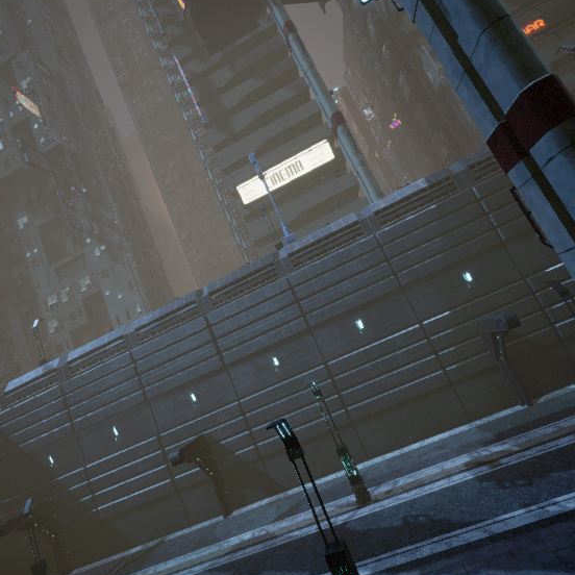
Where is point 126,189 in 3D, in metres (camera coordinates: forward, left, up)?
(49.01, 23.84, 14.42)

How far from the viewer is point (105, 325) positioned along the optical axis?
42240 millimetres

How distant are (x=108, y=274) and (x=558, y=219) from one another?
4266 centimetres

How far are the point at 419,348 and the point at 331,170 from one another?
886 inches

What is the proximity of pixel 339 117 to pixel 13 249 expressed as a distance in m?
44.7

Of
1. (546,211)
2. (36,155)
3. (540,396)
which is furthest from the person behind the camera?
(36,155)

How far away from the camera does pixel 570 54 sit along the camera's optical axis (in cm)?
3027

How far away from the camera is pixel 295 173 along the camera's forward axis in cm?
3450

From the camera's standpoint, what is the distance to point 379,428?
19.2 meters

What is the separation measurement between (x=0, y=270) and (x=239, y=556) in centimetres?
4682

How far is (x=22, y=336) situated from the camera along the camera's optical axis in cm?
4029

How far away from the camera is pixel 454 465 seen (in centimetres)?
1448

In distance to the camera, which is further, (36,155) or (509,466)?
(36,155)

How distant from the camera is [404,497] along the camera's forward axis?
13.4 meters

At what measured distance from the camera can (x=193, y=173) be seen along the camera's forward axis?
225 feet

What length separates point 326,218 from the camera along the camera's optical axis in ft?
110

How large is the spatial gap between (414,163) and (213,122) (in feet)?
94.0

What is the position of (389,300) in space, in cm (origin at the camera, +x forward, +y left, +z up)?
(2021, -603, -83)

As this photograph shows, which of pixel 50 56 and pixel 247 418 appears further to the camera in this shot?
pixel 50 56

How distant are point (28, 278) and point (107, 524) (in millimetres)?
34525

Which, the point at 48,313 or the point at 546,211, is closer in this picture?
the point at 546,211

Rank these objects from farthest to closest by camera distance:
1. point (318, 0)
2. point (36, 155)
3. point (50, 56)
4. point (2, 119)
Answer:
1. point (50, 56)
2. point (2, 119)
3. point (36, 155)
4. point (318, 0)

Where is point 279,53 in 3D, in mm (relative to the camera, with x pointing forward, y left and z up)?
(38141, 973, 25739)
